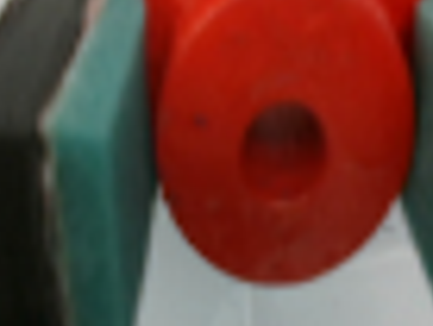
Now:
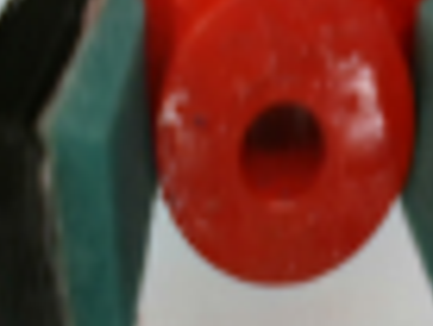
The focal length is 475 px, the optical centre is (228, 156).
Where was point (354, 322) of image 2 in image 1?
out of view
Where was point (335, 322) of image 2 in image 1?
out of view
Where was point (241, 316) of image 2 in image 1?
out of view
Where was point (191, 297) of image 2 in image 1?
out of view
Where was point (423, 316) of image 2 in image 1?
out of view
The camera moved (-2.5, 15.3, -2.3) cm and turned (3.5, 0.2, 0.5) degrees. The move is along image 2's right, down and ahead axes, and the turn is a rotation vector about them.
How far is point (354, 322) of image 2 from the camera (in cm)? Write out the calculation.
In image 1: out of view, so can't triangulate
Estimated depth ≈ 37.3 cm
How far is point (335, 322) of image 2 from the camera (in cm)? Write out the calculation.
In image 1: out of view, so can't triangulate
Estimated depth ≈ 37.2 cm
